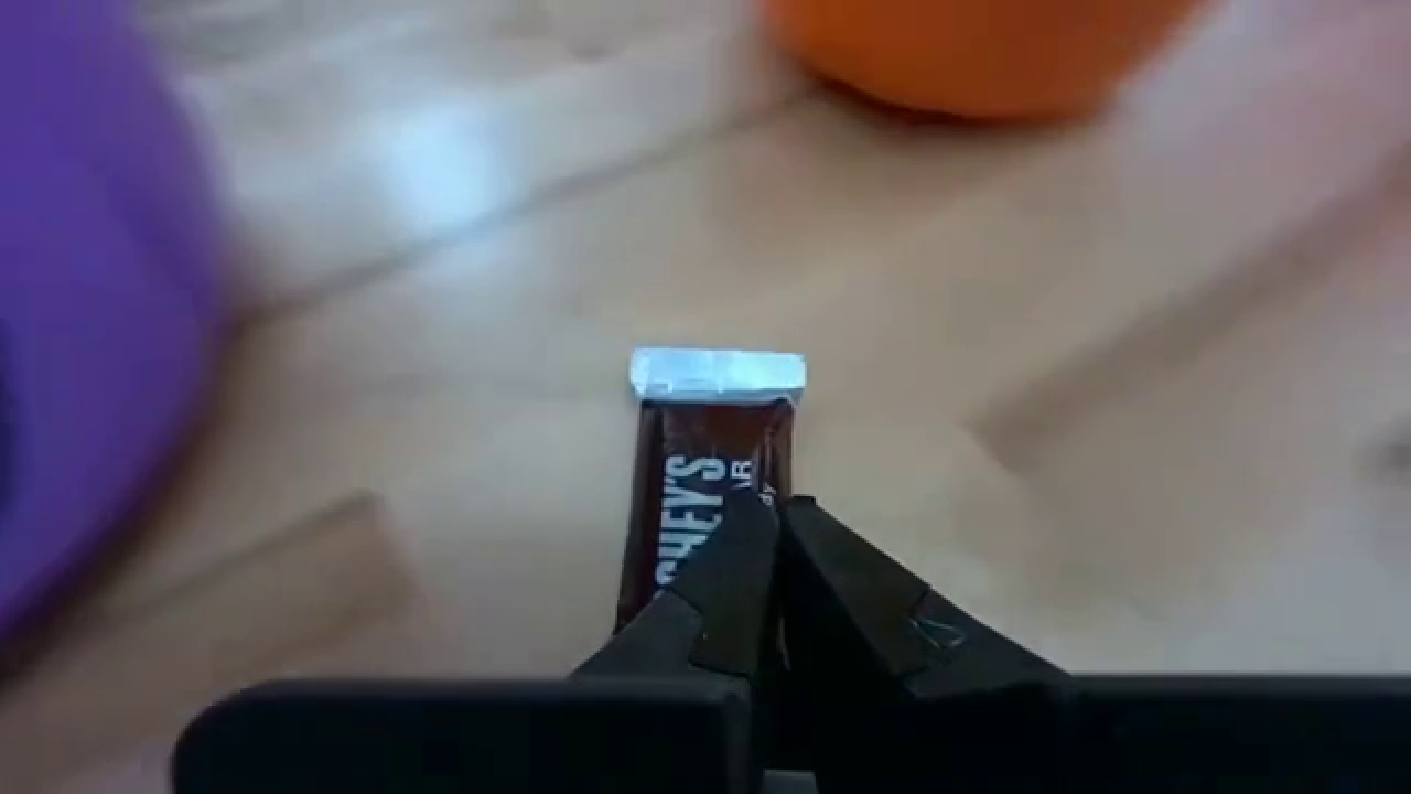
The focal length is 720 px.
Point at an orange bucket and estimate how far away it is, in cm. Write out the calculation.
Position in the image: (977, 58)
Endpoints: (801, 59), (1147, 59)
Span in the image = 1147 - 801 = 346 px
Actual span ≈ 7.7 cm
Depth = focal length * actual span / span in the image = 720 * 7.7 / 346 = 16.0 cm
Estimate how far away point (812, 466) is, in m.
0.122
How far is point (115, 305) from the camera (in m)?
0.092
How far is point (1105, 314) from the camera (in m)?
0.140
